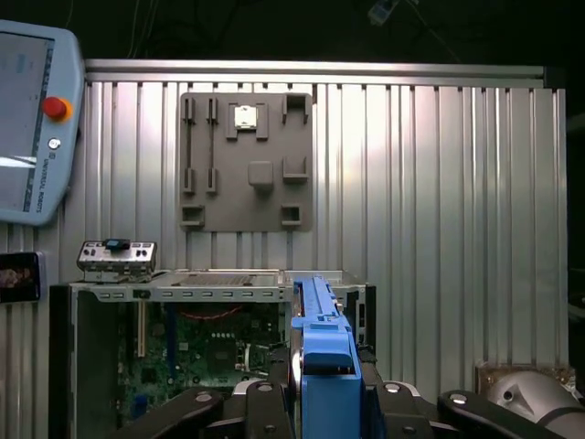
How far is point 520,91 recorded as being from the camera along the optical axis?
591 mm

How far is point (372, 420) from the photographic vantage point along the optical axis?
0.110 meters

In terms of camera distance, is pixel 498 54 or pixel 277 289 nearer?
pixel 277 289

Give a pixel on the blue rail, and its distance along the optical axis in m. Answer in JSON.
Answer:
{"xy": [323, 351], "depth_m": 0.127}

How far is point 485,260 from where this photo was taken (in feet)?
1.913

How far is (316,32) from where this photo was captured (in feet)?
4.579

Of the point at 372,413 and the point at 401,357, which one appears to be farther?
the point at 401,357

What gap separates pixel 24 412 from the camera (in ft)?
1.821

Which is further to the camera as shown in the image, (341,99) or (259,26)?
(259,26)

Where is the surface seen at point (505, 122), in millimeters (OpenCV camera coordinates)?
(350, -168, 589)

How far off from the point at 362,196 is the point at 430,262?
154mm

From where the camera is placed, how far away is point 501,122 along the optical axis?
589 mm

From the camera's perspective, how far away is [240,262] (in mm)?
568

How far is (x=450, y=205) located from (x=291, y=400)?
1.738 feet

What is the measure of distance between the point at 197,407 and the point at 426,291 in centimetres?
54.0

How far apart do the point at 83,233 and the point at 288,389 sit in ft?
1.791

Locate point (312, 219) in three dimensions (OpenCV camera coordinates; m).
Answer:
(0.031, -0.006, 0.571)

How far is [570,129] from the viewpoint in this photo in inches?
48.75
